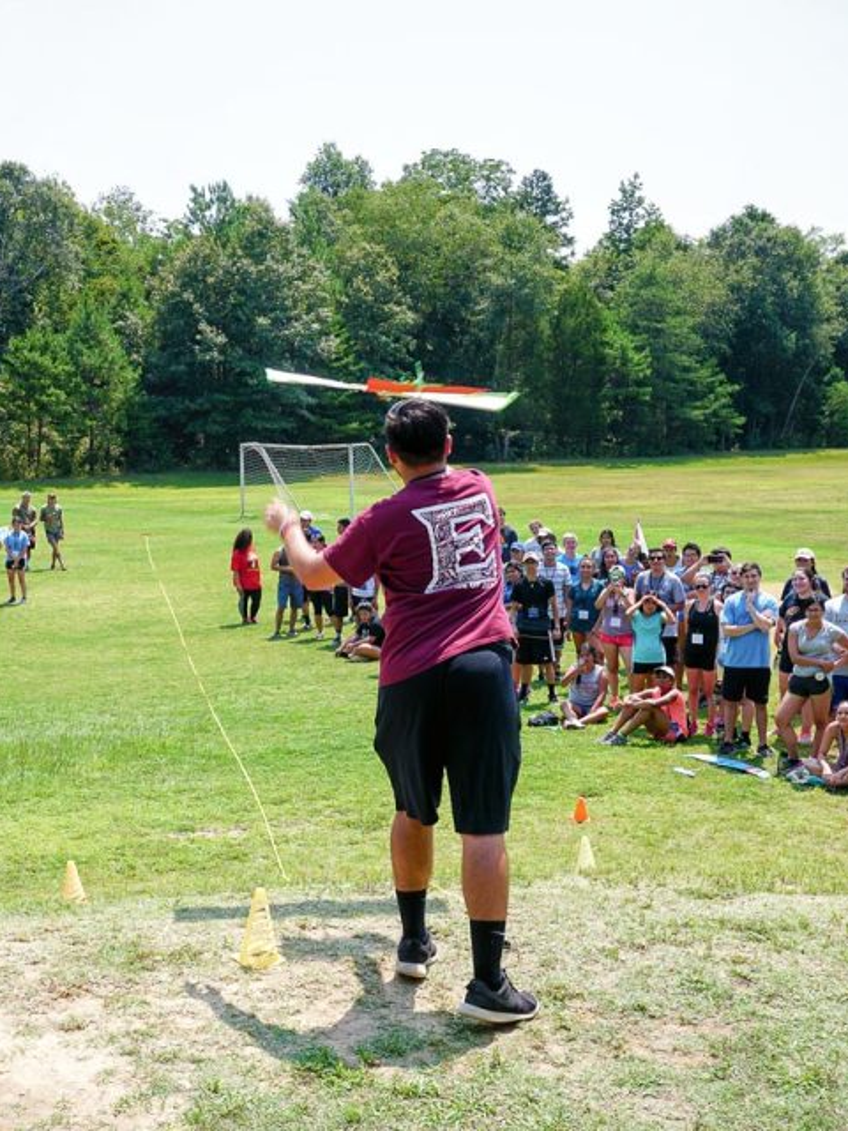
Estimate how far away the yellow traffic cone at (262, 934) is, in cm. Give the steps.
Opposite edges: (255, 888), (267, 970)
True span: about 38.7 cm
Span in the image = sqrt((267 - 255)^2 + (970 - 888)^2) = 83 px
Focal length: about 1160 px
Depth = focal length * true span / span in the image = 1160 * 38.7 / 83 = 540.9 cm
